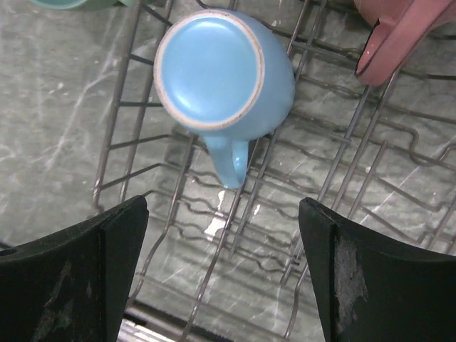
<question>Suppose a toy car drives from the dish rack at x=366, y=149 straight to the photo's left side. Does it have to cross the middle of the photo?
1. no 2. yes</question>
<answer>2.</answer>
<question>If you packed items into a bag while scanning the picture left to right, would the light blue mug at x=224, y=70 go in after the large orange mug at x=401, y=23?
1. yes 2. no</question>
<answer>2.</answer>
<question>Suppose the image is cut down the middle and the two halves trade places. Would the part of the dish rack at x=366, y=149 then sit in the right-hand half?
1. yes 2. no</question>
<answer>2.</answer>
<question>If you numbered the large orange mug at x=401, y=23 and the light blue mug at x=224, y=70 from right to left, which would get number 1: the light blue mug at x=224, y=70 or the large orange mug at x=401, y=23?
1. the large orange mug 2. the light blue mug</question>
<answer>1.</answer>
